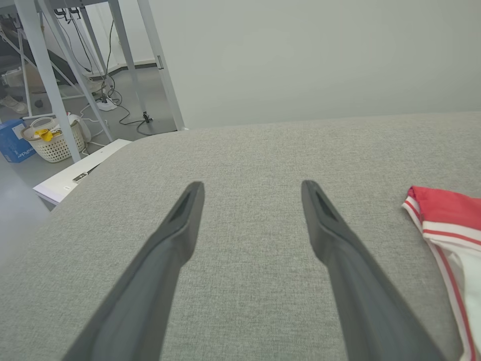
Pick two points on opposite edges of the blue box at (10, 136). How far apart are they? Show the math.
True size ≈ 20.9 cm
Edge pixels: (3, 122), (22, 160)
Size in the image = √((22 - 3)² + (160 - 122)²) = 42 px
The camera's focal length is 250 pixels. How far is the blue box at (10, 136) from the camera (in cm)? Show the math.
Distance = focal length × true size / size in the image = 250 × 20.9 / 42 = 124.4 cm
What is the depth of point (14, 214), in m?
0.994
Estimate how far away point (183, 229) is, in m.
0.083
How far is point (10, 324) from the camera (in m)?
0.193
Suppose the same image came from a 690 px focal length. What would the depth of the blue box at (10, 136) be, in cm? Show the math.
Distance = focal length × true size / size in the image = 690 × 20.9 / 42 = 343.4 cm
